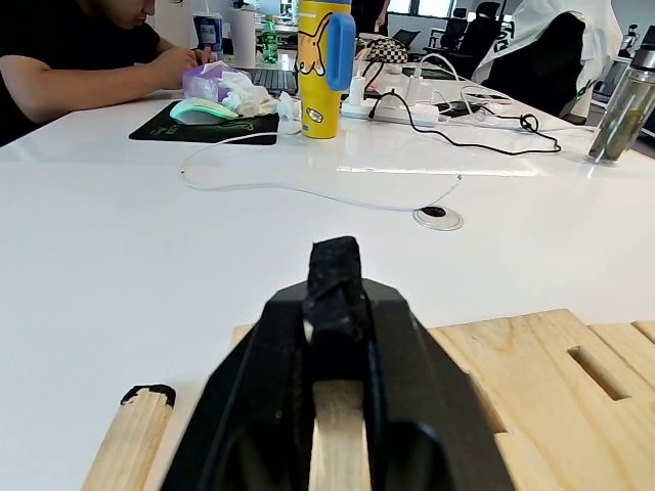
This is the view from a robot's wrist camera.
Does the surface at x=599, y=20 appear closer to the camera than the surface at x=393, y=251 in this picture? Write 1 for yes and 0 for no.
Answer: 0
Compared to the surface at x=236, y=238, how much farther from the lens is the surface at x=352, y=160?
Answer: 19.6 cm
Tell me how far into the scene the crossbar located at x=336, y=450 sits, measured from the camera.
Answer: 7.8 cm
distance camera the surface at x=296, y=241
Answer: 31.6 cm
